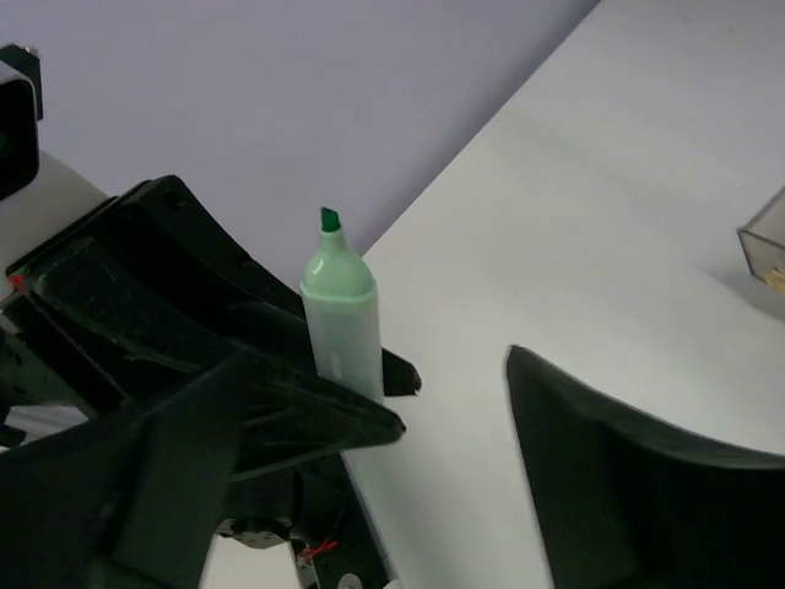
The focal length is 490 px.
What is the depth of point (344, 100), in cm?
55.6
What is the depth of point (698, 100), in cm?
43.9
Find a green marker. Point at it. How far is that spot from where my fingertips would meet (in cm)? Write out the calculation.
Where the fingertips would meet: at (377, 360), depth ≈ 14.9 cm
Green marker: at (339, 285), depth ≈ 14.1 cm
Ahead = object depth - fingertip depth = 14.1 - 14.9 = -0.8 cm
Right of the fingertips ≈ -1.1 cm
Down from the fingertips ≈ -2.3 cm
Total distance = √(ahead² + right² + down²) = √((-0.8)² + (-1.1)² + (-2.3)²) = 2.7 cm
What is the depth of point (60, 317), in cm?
14.3
